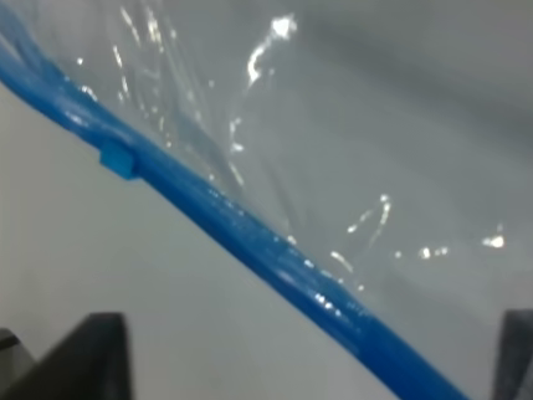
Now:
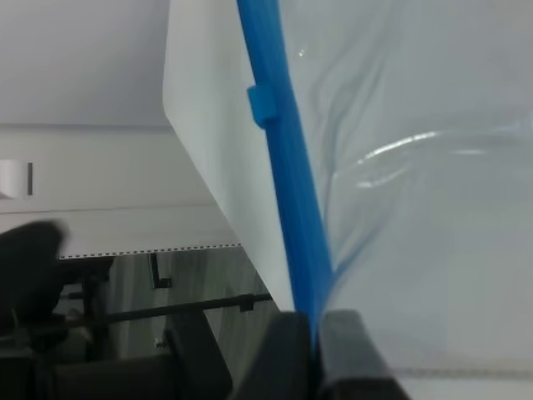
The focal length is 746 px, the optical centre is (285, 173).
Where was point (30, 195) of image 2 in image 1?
out of view
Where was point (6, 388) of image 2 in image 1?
out of view
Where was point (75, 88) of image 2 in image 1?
out of view
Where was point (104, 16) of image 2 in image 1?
out of view
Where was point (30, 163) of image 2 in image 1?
out of view
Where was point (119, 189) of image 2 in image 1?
out of view
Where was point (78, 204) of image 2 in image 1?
out of view
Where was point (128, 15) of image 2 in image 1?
out of view
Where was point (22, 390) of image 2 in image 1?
out of view
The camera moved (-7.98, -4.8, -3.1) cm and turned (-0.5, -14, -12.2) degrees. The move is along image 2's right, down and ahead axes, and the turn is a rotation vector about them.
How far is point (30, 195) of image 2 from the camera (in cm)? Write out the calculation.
Same point in image 1: out of view, so can't triangulate
Estimated depth ≈ 122.7 cm
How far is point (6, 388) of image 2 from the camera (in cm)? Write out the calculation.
Same point in image 1: out of view, so can't triangulate
Estimated depth ≈ 47.6 cm
